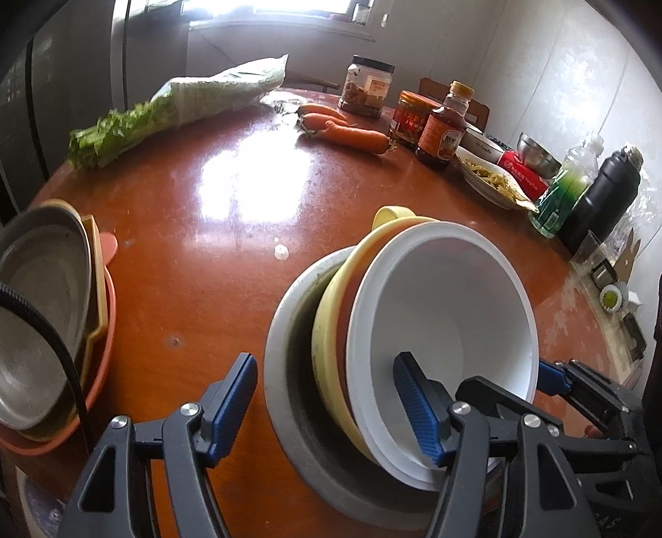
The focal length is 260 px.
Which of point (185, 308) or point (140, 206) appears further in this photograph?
point (140, 206)

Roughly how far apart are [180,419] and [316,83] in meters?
1.38

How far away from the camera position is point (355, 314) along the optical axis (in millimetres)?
75

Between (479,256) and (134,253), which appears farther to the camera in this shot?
(134,253)

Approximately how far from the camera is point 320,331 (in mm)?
84

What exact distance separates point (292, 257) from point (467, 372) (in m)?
0.14

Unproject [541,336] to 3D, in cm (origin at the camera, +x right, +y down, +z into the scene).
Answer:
(21.7, 6.4, 19.4)

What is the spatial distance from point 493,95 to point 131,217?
154.2cm

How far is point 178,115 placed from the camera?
275 millimetres

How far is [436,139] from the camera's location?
1.111 feet

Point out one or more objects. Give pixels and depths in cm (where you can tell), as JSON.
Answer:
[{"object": "steel plate", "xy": [51, 276]}, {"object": "sauce bottle", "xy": [440, 129], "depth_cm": 32.6}, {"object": "green bottle", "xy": [567, 189]}, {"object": "black flask", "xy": [605, 197]}, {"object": "orange dish", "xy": [104, 345]}, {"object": "grey bowl", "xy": [279, 374], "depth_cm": 8.6}]

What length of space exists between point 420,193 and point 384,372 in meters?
0.25

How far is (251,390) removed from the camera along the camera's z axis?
0.341 feet

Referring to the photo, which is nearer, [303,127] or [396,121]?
[303,127]

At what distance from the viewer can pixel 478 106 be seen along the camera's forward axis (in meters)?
0.99

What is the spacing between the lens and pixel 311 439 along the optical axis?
0.08 m

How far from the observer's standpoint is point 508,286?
10.9cm

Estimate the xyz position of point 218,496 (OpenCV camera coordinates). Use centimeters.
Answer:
(-5.4, 10.7, 7.9)
